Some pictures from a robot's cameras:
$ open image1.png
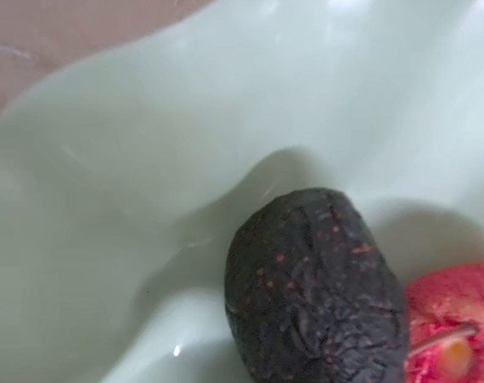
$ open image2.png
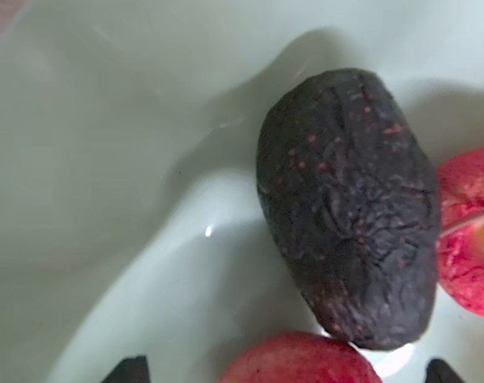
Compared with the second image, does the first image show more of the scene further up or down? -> Up.
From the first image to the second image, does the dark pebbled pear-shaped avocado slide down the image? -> No.
